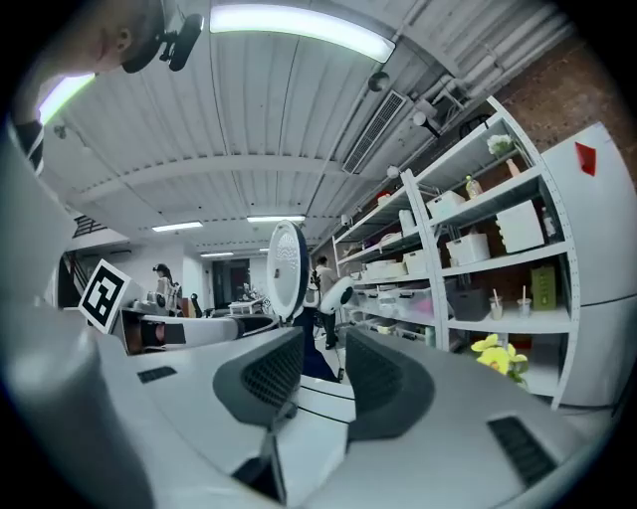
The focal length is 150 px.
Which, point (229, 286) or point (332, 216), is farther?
point (229, 286)

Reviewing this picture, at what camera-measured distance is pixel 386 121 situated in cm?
119.3

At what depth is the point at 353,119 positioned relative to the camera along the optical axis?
1.421 meters

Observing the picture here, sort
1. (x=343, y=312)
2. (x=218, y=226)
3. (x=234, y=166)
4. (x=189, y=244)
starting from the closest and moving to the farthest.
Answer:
1. (x=234, y=166)
2. (x=343, y=312)
3. (x=218, y=226)
4. (x=189, y=244)

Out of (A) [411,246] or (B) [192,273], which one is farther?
(B) [192,273]

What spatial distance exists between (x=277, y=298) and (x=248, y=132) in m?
2.015

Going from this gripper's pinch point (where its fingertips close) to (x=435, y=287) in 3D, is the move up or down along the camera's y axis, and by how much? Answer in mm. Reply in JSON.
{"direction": "down", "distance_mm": 203}

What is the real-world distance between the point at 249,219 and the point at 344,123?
2.387 meters

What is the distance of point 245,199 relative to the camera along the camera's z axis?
273.8cm

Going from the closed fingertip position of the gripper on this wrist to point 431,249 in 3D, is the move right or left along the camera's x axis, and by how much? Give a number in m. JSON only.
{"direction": "right", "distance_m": 0.904}

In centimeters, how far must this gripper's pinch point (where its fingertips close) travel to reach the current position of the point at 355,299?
239.0

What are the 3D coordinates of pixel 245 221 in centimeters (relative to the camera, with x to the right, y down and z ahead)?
(-198.3, -91.3, 361.5)

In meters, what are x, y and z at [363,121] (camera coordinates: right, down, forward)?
(0.515, -1.652, 1.446)

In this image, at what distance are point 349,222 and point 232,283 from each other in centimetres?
498.4

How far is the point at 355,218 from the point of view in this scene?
3.355 metres

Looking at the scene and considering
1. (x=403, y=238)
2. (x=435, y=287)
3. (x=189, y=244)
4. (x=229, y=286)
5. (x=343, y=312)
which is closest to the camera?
(x=435, y=287)

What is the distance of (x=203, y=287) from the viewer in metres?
4.773

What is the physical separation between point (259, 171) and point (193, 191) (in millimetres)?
1324

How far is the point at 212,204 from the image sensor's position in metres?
2.613

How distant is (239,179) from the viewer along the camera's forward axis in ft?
7.113

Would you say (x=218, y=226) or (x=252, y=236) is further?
(x=252, y=236)

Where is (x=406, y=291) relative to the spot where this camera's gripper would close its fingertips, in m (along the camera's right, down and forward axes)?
(0.780, 0.272, 1.145)

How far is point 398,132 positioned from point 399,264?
1.485 metres

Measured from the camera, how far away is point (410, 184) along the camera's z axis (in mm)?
1194

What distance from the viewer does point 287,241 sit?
1.318ft

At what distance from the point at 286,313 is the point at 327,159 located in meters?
2.020

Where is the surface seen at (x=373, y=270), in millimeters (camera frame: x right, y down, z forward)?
(650, 184, 1823)
